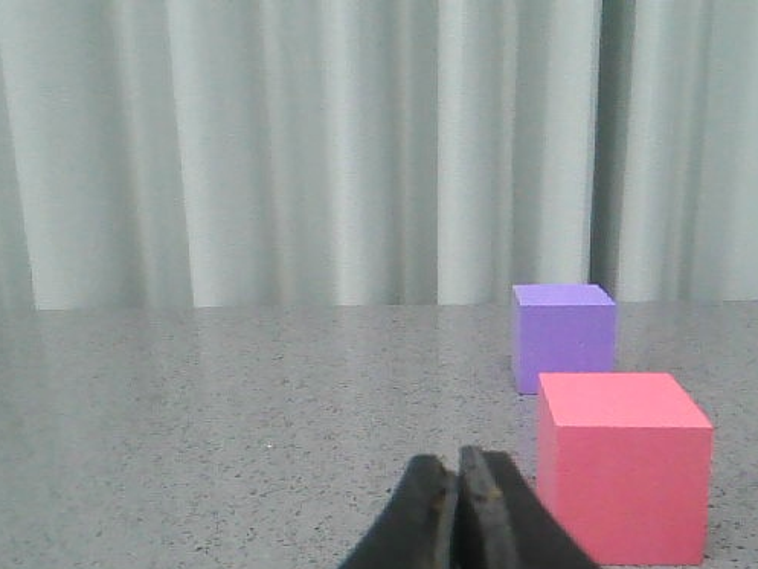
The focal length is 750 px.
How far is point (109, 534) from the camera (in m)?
0.328
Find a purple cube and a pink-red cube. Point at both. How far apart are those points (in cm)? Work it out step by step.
Purple cube: at (565, 324), depth ≈ 47.7 cm
Pink-red cube: at (626, 438), depth ≈ 28.8 cm
Offset across the image ≈ 4.6 cm
Depth offset = 47.7 − 28.8 = 18.9 cm
Total distance = √(offset across the image² + depth offset²) = √(4.6² + 18.9²) = 19.5 cm
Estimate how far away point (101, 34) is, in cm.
66.5
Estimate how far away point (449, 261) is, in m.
0.707
